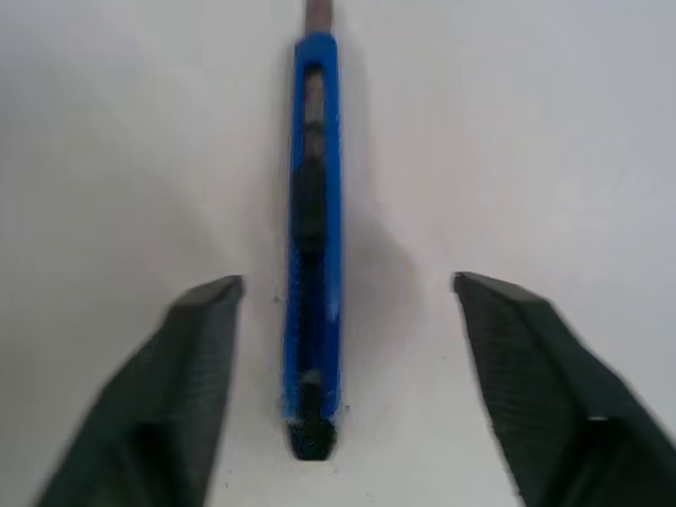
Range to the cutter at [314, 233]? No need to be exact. 0.11 metres
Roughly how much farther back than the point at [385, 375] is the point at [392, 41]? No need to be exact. 0.03 metres
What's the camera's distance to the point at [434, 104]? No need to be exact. 0.13 metres
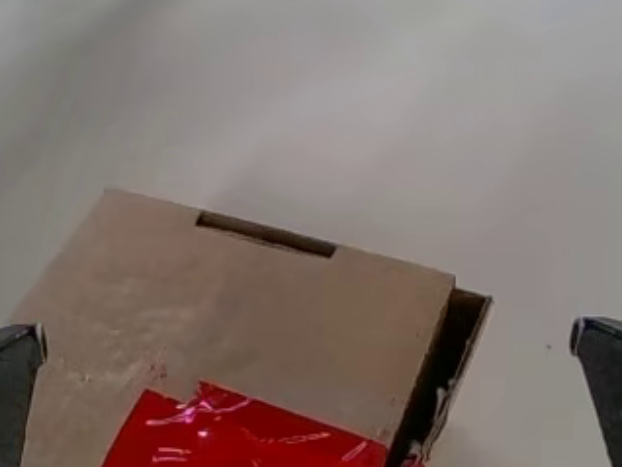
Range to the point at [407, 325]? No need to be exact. 0.16 metres
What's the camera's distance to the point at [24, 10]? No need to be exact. 0.36 metres
